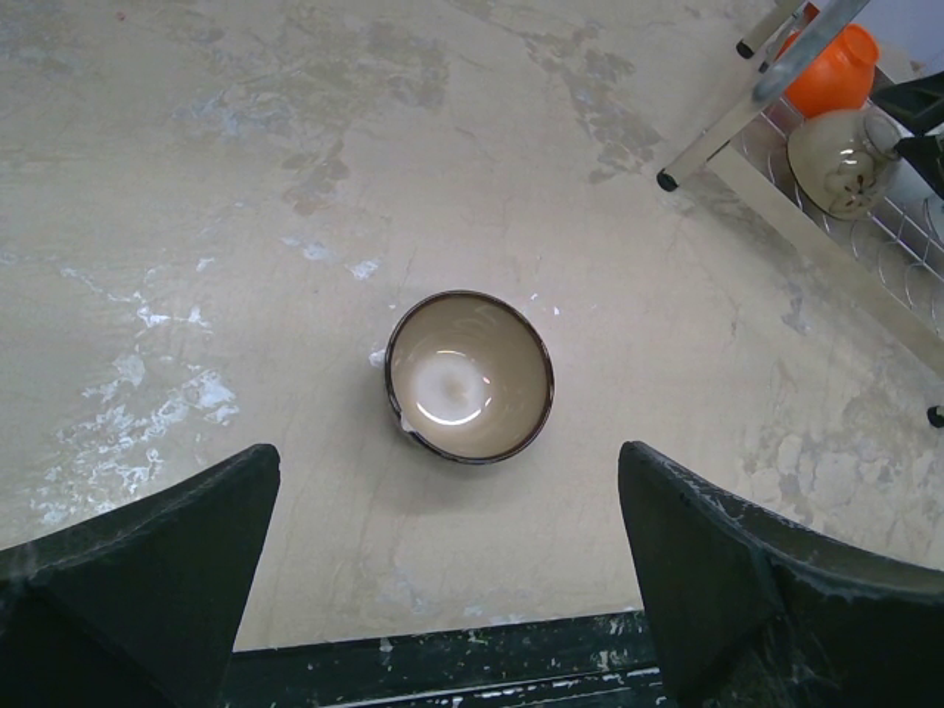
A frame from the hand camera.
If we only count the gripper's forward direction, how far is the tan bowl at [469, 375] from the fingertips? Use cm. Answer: about 18.6cm
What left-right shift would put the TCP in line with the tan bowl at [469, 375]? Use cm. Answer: right 0.3cm
